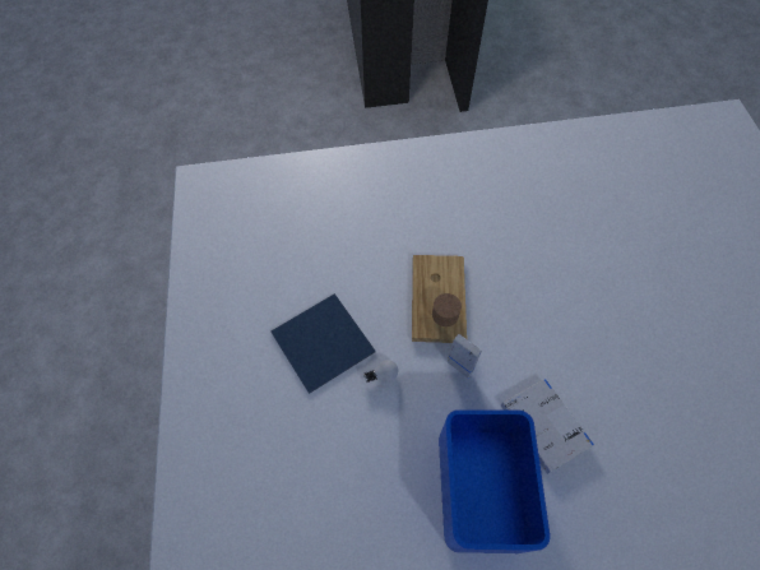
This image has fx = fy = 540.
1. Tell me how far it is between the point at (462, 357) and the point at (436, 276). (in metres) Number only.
0.120
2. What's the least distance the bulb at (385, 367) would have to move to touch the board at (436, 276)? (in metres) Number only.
0.035
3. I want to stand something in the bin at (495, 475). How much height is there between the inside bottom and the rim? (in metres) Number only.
0.068
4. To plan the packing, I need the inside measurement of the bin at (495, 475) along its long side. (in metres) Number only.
0.105
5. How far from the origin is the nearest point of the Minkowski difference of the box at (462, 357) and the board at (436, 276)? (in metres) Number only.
0.016
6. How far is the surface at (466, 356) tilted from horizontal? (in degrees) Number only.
89
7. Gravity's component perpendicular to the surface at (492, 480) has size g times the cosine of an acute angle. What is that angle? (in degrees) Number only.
0
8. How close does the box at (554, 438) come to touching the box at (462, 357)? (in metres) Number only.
0.043
